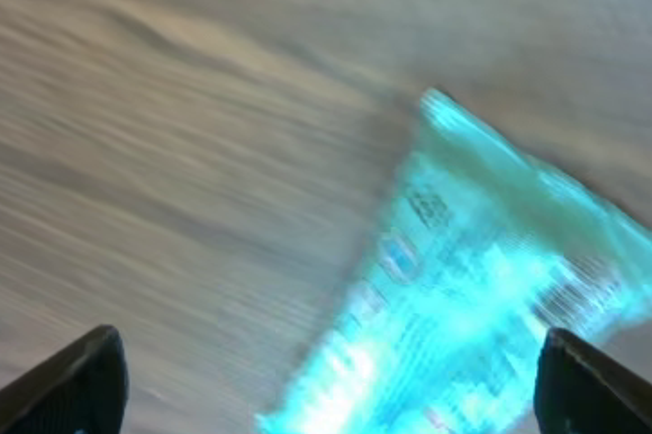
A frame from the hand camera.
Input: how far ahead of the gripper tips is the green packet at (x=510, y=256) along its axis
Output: 8.1 cm
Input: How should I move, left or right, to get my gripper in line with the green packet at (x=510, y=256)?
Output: right
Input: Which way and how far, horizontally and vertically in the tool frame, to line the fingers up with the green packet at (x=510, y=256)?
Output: right: 5.7 cm, down: 3.7 cm
